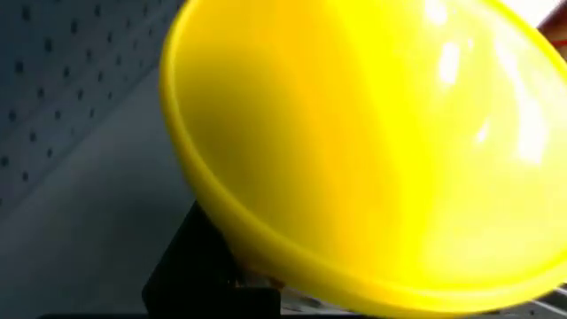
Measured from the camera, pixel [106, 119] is 28.8 cm away.
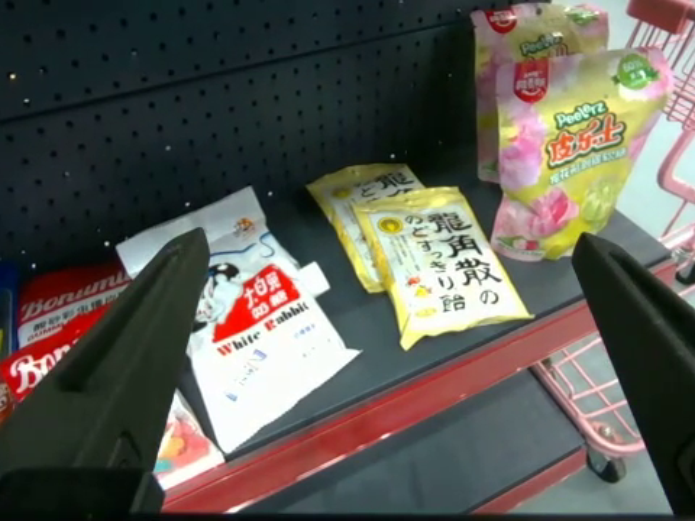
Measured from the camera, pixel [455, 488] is 74.2 cm away.
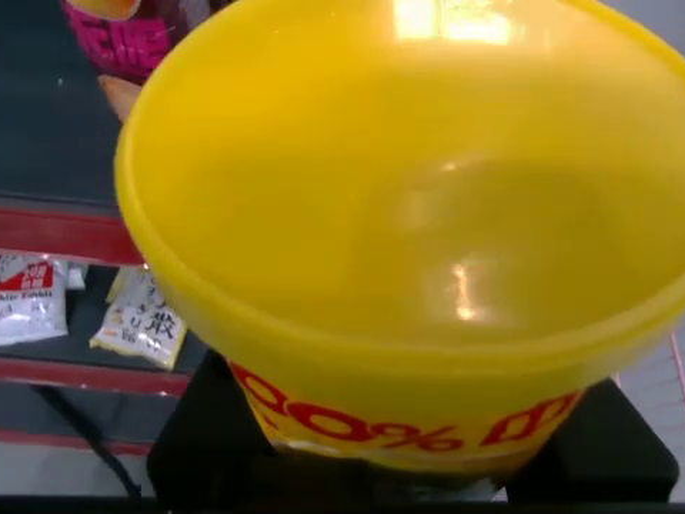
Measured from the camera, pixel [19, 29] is 43.2 cm away.
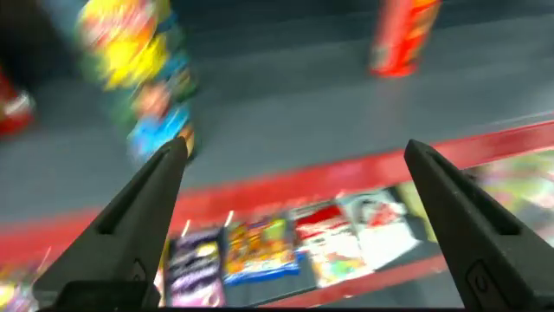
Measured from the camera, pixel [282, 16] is 48.8 cm away.
